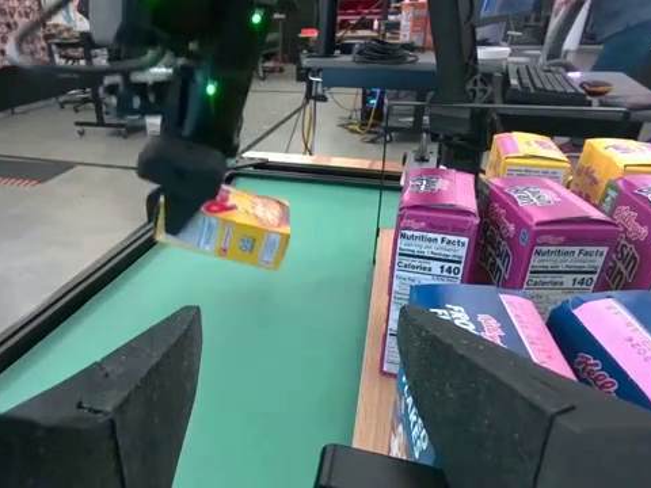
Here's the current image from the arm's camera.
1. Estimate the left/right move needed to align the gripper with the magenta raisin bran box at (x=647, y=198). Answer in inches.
8 in right
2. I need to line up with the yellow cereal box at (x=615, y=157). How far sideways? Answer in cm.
23 cm right
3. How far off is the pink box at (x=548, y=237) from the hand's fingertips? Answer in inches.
approx. 6 in
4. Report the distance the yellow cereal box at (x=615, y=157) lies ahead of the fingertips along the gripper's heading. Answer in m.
approx. 0.20 m
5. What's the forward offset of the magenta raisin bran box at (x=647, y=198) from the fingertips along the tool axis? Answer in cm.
approx. 15 cm
